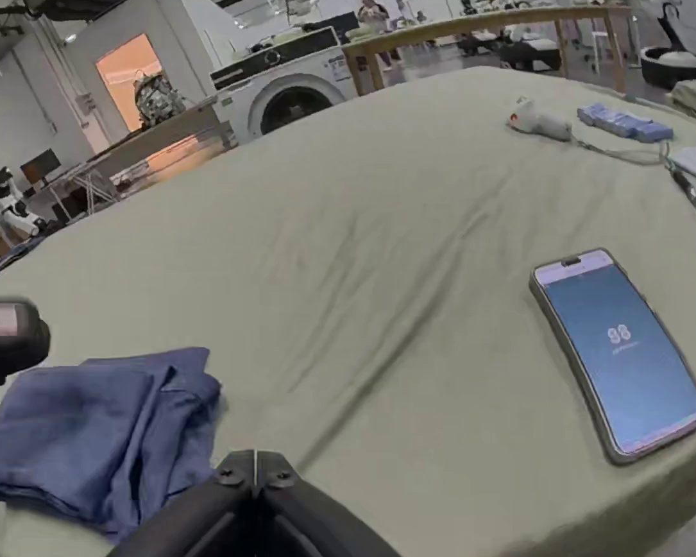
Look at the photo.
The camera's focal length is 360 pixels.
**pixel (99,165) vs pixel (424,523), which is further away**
Pixel (99,165)

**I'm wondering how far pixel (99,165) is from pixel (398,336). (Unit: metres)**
1.99 m

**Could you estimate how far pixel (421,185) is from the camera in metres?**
0.44 m

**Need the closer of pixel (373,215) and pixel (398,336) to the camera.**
Pixel (398,336)

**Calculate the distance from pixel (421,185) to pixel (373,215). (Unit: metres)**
0.08 m

